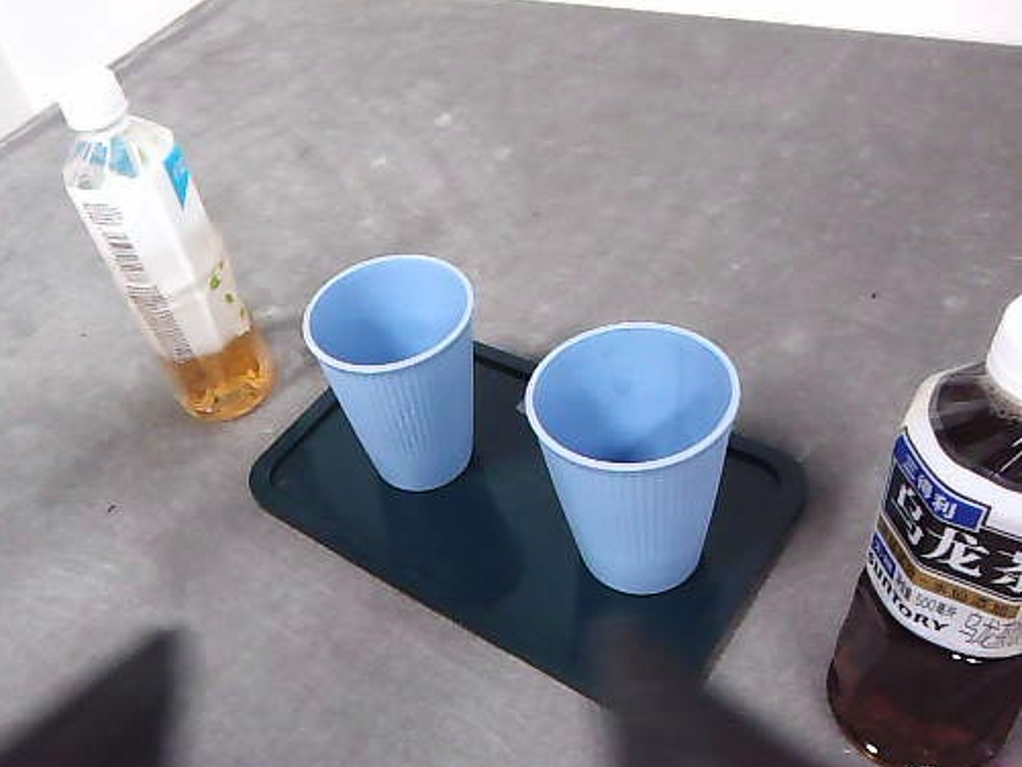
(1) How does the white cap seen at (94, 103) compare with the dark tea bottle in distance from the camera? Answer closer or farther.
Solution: farther
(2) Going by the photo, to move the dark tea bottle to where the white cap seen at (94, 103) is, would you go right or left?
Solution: left
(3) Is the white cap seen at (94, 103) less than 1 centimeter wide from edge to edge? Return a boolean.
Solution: False
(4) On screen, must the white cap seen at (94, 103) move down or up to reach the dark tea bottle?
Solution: down
